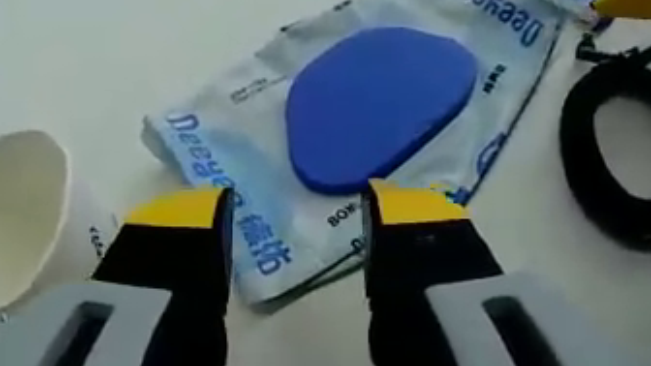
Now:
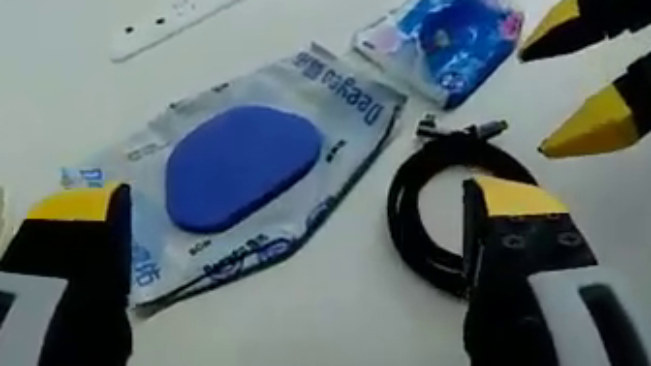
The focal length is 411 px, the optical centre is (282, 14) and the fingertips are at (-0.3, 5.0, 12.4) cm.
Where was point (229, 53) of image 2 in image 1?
out of view
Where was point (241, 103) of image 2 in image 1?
[371, 25]
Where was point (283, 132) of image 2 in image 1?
[430, 57]
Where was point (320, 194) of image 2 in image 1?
[487, 132]
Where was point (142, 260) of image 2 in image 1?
[262, 239]
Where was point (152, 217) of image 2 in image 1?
[270, 178]
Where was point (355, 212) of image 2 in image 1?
[529, 153]
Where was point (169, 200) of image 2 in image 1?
[293, 152]
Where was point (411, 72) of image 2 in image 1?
out of view
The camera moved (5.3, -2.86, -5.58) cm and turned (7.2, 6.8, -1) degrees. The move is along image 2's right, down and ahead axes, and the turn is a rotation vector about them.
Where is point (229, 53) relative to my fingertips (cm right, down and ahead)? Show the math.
Match in image 1: out of view, so can't triangulate
Depth ≈ 35.5 cm
Right of the camera = (x − centre x) × depth ÷ focal length = (229 − 282) × 35.5 ÷ 411 = -4.6 cm
Down from the camera = (y − centre y) × depth ÷ focal length = (53 − 14) × 35.5 ÷ 411 = 3.4 cm
From the fingertips = (right, down, depth) − fingertips = (-4.6, 3.4, 35.5) − (-0.3, 5.0, 12.4) = (-4.3, -1.6, 23.1) cm
Would the fingertips close on that exact spot? no
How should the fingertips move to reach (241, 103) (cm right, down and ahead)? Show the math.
Match in image 1: (371, 25)
Lens distortion: small
With the camera's turn undone = (371, 25) rotated by (-7.2, -6.8, 1) degrees = (321, 78)
Parallax in x = 321 − 241 = 80 px
Pixels from centre = 321 − 282 = 39 px
Depth = (focal length × move right − pixels from centre × move ahead) ÷ parallax = (411 × 5.3 − 39 × (-5.58)) ÷ 80 = (2178.3 − (-217.62)) ÷ 80 = 2395.92 ÷ 80 = 29.9 cm
Right of the camera = (x − centre x) × depth ÷ focal length = (241 − 282) × 29.9 ÷ 411 = -3.0 cm
Down from the camera = (y − centre y) × depth ÷ focal length = (103 − 14) × 29.9 ÷ 411 = 6.5 cm
From the fingertips = (right, down, depth) − fingertips = (-3.0, 6.5, 29.9) − (-0.3, 5.0, 12.4) = (-2.7, 1.5, 17.5) cm
Would the fingertips close on that exact spot? no
